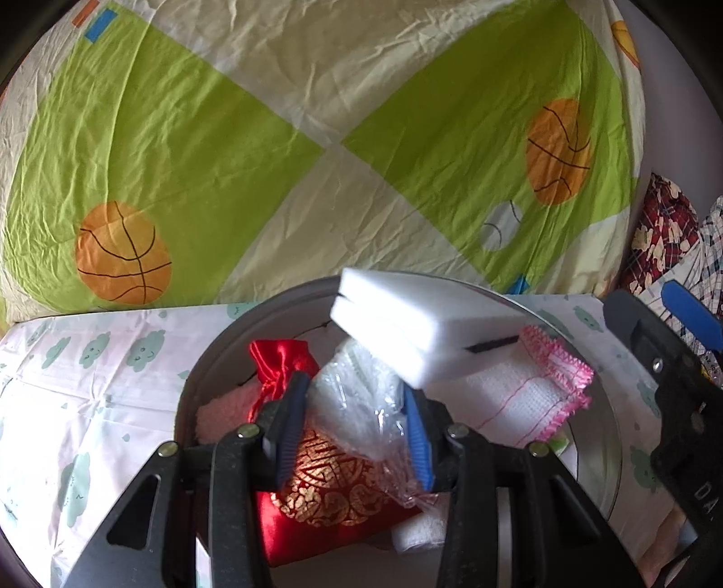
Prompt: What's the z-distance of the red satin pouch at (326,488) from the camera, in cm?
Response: I'd say 9.1 centimetres.

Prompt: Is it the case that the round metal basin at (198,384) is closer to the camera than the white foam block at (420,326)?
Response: No.

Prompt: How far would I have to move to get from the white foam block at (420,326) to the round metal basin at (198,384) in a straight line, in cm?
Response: That's roughly 12.8 centimetres.

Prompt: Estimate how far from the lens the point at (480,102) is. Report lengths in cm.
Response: About 21.2 centimetres from the camera.

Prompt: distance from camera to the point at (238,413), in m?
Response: Looks like 0.132 metres.

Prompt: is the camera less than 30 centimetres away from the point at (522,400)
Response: Yes.

